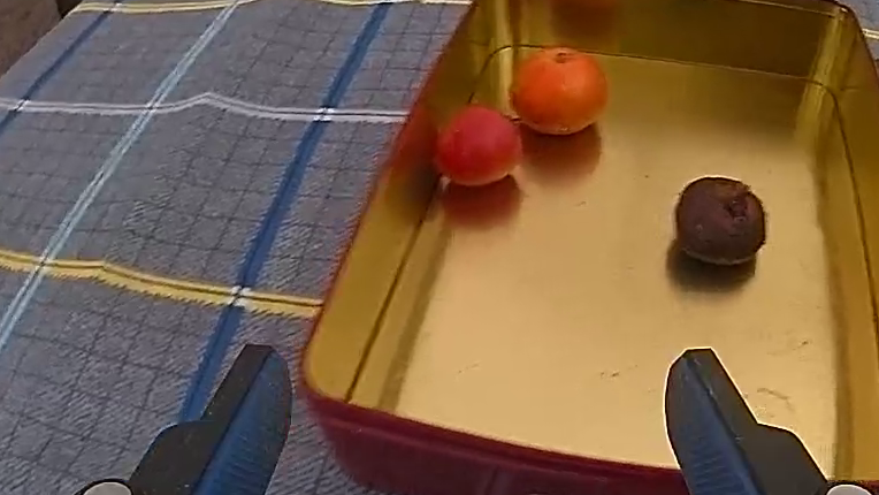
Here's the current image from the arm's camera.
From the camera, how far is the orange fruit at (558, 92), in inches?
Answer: 11.4 inches
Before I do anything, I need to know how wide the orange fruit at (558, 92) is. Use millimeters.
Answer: 40 millimeters
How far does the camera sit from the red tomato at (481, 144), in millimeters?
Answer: 271 millimeters
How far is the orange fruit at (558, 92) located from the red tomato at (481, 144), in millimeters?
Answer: 43 millimeters
